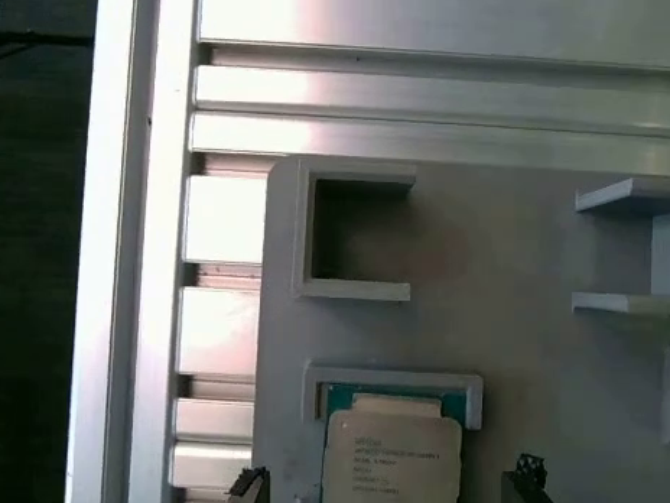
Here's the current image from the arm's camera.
the depth at the point at [519, 317], in inches? 7.7 inches
Guess how far the point at [597, 354] is from the lens. (in inches) 7.7 inches
From the point at [457, 289], how far is the cpu at [390, 466], in inches? 2.5 inches
Determine whether the point at [132, 349] is positioned at a distance of less than 10 inches from the camera. Return a boolean. true
Find the distance between the cpu at [390, 466] and the camera. (in inches) 7.0 inches
Is the point at [493, 379] in excess of 4 inches from the lens? Return a boolean. true
Need depth of the point at [116, 434] from the camera. (in inches) 8.1 inches
The point at [457, 289]: less than 4 inches from camera? Return a boolean. false
